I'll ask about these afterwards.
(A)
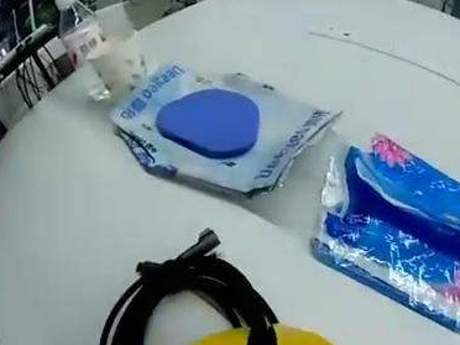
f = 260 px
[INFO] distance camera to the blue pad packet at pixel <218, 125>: 8.7 inches
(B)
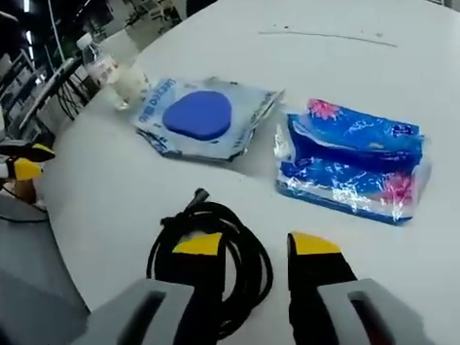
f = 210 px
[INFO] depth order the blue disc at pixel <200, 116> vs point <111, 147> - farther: Point <111, 147>
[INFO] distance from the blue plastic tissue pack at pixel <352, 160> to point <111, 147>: 13.7 inches
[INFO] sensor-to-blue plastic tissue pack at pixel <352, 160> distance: 6.0 inches
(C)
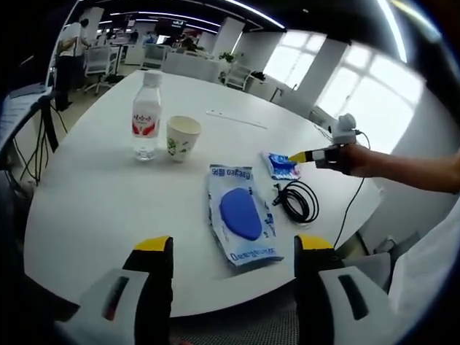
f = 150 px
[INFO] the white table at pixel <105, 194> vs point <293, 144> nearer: The white table at pixel <105, 194>
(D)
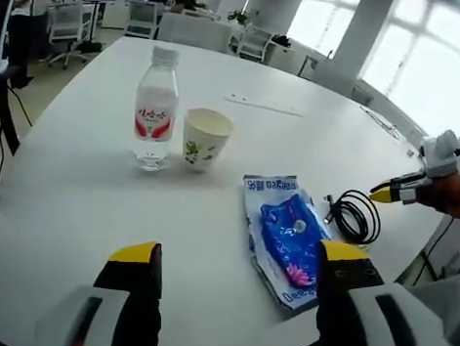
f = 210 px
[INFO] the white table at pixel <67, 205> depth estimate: 7.9 inches
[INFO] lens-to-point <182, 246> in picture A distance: 6.5 inches
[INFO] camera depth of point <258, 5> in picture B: 19.8 inches
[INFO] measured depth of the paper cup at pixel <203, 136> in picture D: 10.7 inches
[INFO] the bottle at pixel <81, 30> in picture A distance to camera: 10.4 inches
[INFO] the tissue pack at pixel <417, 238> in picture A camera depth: 4.9 inches
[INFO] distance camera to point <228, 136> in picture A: 8.3 inches
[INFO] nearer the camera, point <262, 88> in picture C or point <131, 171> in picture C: Point <131, 171> in picture C
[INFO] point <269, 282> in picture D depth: 8.5 inches
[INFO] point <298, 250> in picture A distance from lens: 5.8 inches
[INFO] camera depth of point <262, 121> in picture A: 8.6 inches
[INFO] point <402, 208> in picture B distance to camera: 4.9 inches
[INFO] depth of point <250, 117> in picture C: 27.3 inches
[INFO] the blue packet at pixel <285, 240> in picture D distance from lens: 10.2 inches
